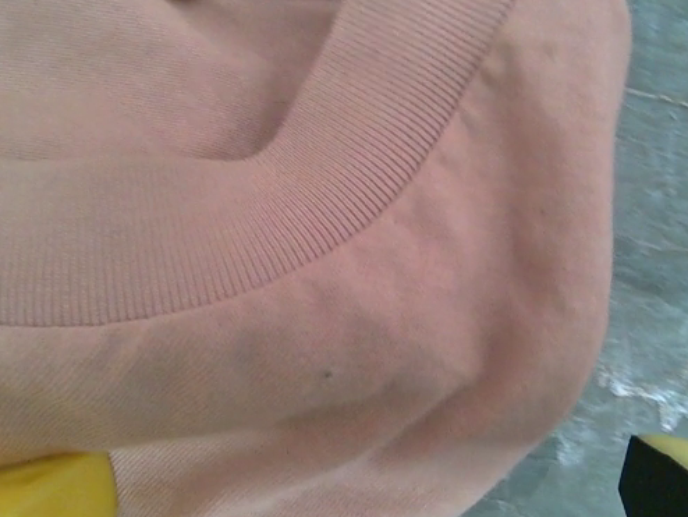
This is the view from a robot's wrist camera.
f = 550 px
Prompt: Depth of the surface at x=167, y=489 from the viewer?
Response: around 105 mm

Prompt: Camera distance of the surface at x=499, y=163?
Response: around 104 mm

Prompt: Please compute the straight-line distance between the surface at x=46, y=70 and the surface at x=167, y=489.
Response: around 88 mm

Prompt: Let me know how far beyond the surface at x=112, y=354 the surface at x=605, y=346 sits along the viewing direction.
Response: around 33 mm

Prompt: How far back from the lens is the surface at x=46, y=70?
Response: around 114 mm

